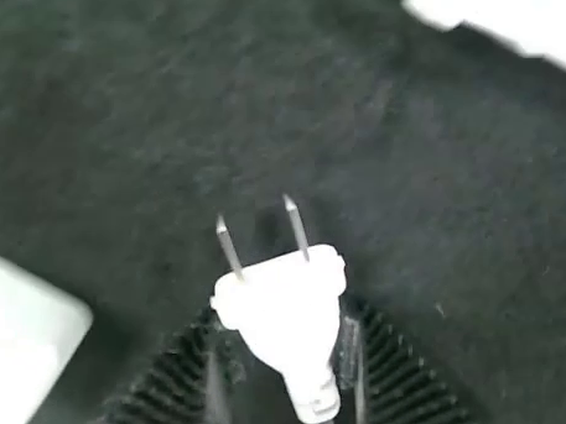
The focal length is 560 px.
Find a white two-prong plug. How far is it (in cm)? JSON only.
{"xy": [280, 301], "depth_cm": 11.0}
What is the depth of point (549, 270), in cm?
12.7
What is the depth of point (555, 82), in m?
0.11
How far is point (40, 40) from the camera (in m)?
0.10
